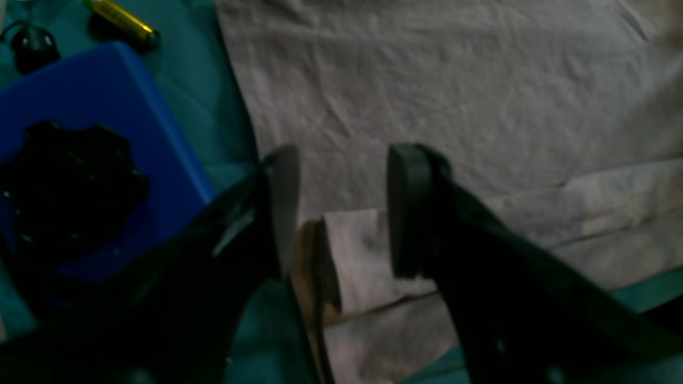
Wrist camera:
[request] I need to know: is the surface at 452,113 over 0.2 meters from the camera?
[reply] Yes.
